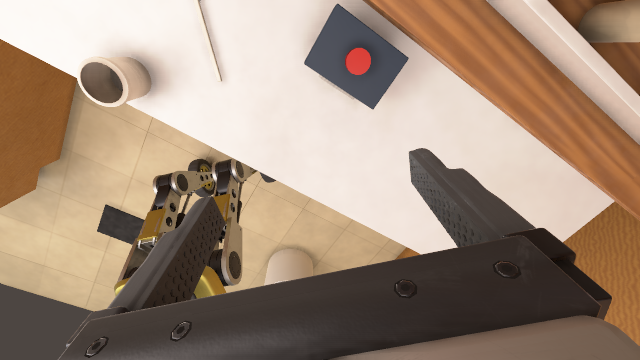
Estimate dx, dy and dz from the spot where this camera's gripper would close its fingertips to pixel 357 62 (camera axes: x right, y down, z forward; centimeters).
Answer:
(5.8, -17.4, 23.2)

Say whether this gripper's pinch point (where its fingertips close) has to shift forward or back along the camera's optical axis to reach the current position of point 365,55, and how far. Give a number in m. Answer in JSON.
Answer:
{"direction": "forward", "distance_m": 0.228}

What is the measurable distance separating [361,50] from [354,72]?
30 mm

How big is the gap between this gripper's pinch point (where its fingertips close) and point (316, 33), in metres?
0.39

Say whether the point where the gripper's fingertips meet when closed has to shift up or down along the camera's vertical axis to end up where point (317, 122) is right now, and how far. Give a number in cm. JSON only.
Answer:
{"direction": "up", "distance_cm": 11.7}

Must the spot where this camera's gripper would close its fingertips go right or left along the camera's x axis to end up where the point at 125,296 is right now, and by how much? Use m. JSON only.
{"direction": "left", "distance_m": 0.063}

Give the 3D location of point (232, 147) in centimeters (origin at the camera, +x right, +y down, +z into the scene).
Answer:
(-17.6, -6.5, 53.8)

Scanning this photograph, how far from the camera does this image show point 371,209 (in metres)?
0.62

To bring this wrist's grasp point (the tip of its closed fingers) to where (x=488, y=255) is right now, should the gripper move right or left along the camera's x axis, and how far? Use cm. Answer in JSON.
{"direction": "right", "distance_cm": 4.1}

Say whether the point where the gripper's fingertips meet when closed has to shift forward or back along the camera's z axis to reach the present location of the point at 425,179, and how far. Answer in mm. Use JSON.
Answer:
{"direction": "back", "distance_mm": 27}

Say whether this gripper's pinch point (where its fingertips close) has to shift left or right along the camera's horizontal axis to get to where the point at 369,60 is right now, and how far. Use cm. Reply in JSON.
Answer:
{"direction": "right", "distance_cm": 7.6}

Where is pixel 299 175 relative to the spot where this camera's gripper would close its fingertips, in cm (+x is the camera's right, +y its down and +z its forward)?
(-3.9, -1.5, 42.0)

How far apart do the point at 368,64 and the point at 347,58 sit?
32 mm

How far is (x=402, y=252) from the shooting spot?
187.9 centimetres

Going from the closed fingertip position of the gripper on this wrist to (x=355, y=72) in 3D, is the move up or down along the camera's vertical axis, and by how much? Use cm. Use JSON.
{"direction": "up", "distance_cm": 16.2}

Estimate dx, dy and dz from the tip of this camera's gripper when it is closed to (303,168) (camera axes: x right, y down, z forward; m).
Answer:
(-0.030, -0.029, 0.413)

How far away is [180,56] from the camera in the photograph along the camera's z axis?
461 mm

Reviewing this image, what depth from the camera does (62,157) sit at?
1.47 meters

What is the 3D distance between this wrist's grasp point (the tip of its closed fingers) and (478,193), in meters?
0.08
